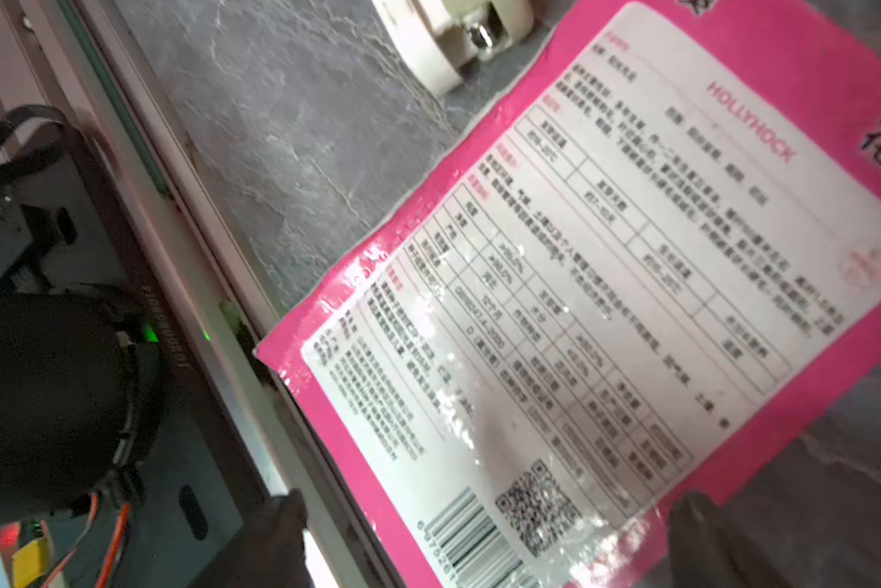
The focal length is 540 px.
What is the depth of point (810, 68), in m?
0.132
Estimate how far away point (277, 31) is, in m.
0.194
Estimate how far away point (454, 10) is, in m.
0.139
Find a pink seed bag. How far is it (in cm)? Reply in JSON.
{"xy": [636, 282], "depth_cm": 13.9}
